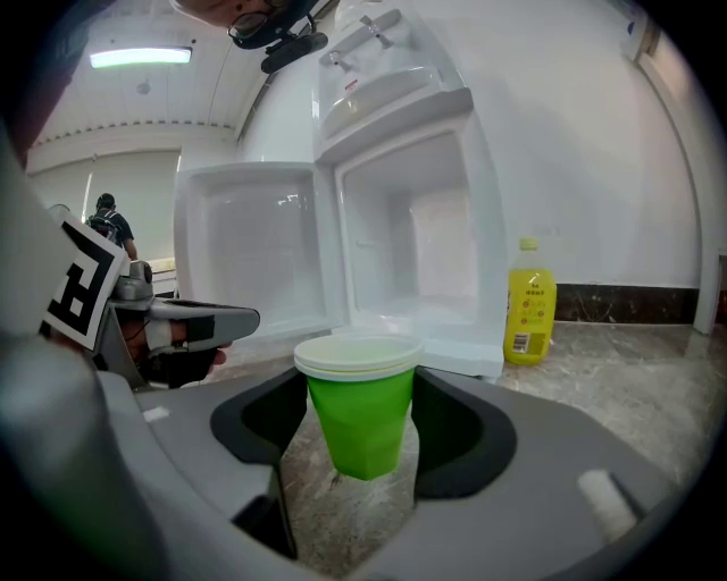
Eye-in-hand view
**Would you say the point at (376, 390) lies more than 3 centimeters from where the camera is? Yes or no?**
Yes.

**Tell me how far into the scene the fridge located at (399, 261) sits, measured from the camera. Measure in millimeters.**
435 millimeters.

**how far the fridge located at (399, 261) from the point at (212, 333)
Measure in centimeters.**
40.4 centimeters.

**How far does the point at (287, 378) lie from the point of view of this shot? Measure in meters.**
0.070 meters.

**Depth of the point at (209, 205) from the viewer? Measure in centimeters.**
25.4 centimeters.

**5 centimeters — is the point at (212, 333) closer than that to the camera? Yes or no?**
No.

